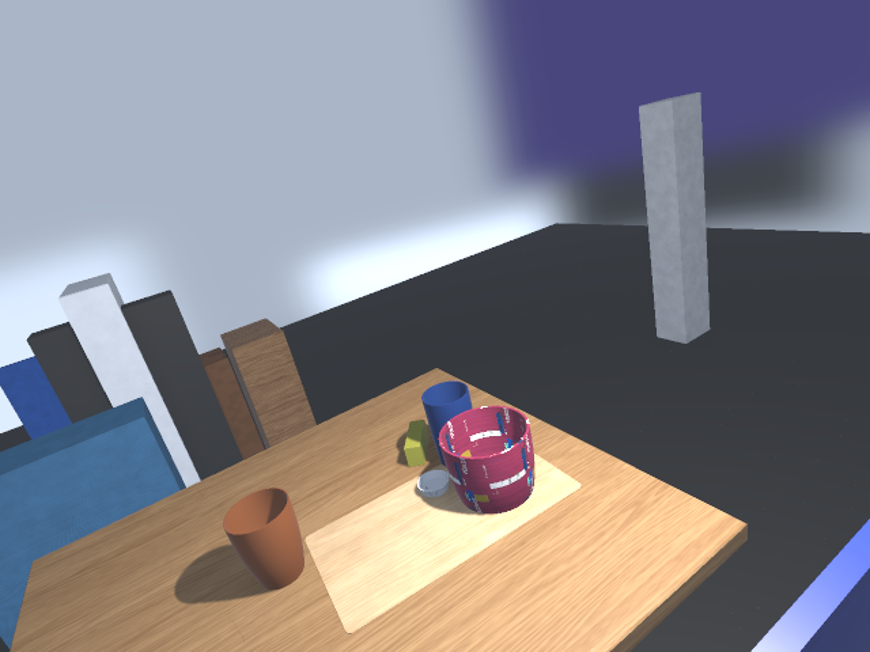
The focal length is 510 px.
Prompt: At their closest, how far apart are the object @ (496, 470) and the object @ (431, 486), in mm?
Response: ~12 millimeters

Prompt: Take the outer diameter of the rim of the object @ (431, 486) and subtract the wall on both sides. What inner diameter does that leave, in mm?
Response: ~51 millimeters

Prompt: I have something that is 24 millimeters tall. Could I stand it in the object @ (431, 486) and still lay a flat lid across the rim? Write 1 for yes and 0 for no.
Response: 0

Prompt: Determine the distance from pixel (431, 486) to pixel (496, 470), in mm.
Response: ~166 millimeters

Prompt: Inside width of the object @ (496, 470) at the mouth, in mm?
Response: ~131 millimeters

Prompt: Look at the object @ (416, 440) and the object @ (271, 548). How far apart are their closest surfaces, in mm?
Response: ~223 millimeters

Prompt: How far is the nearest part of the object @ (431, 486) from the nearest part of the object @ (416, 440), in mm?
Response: ~45 millimeters

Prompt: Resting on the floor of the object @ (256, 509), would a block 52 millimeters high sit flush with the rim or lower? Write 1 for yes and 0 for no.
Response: 1

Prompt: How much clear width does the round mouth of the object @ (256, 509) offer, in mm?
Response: ~87 millimeters

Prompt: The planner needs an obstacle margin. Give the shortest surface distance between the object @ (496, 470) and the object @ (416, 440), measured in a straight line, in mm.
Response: ~84 millimeters

